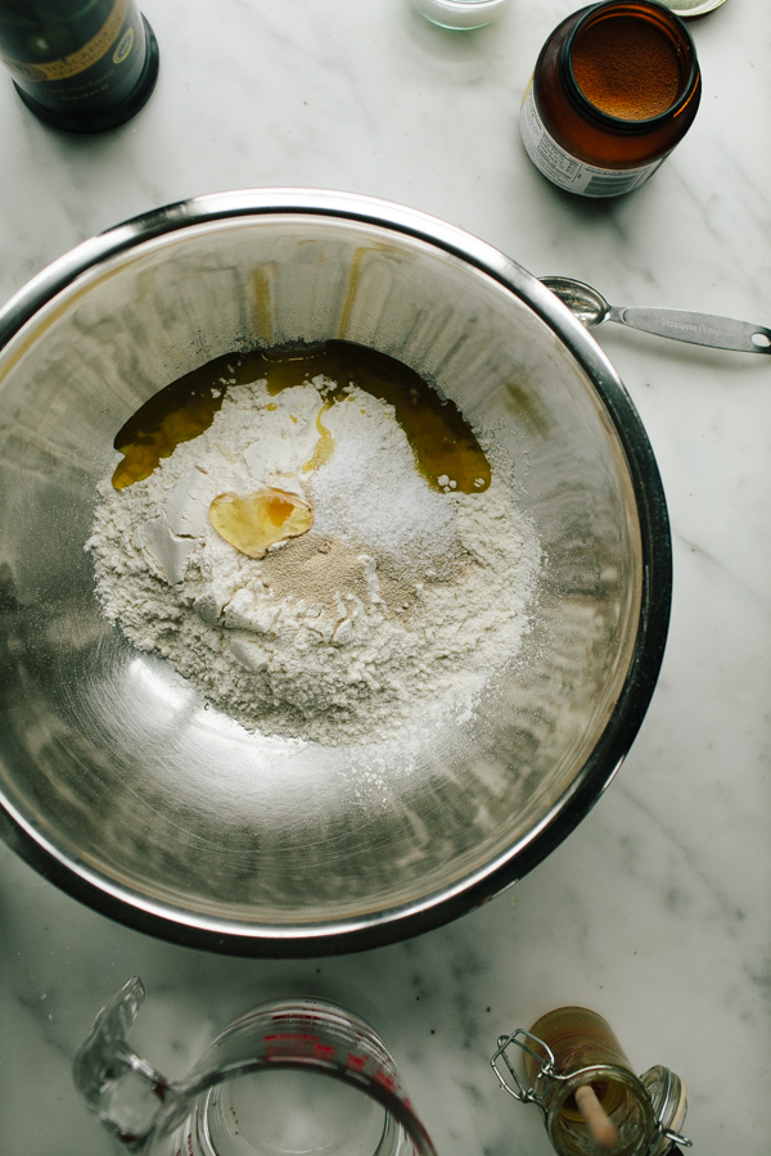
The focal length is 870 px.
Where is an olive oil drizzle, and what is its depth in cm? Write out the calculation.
Location: (297, 369)
Endpoints: (140, 407), (464, 418)
Size in the image = sqrt((464 - 140)^2 + (418 - 407)^2) = 324 px
True size ≈ 12.9 cm
Distance from the camera = focal length * true size / size in the image = 870 * 12.9 / 324 = 34.6 cm
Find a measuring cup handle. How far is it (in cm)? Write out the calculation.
Location: (120, 1071)
Endpoints: (109, 999), (131, 1147)
Size in the image = sqrt((131 - 109)^2 + (1147 - 999)^2) = 150 px
True size ≈ 5.1 cm
Distance from the camera = focal length * true size / size in the image = 870 * 5.1 / 150 = 29.6 cm
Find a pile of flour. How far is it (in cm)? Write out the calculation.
Location: (318, 588)
Endpoints: (94, 527), (526, 619)
Size in the image = sqrt((526 - 94)^2 + (619 - 527)^2) = 442 px
True size ≈ 16.8 cm
Distance from the camera = focal length * true size / size in the image = 870 * 16.8 / 442 = 33.1 cm
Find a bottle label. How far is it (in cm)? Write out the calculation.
Location: (569, 163)
Endpoints: (519, 127), (629, 192)
Size in the image = sqrt((629 - 519)^2 + (192 - 127)^2) = 128 px
True size ≈ 4.9 cm
Distance from the camera = focal length * true size / size in the image = 870 * 4.9 / 128 = 33.3 cm
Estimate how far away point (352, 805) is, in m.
0.33
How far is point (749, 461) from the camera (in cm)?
36.5
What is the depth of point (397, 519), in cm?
33.1
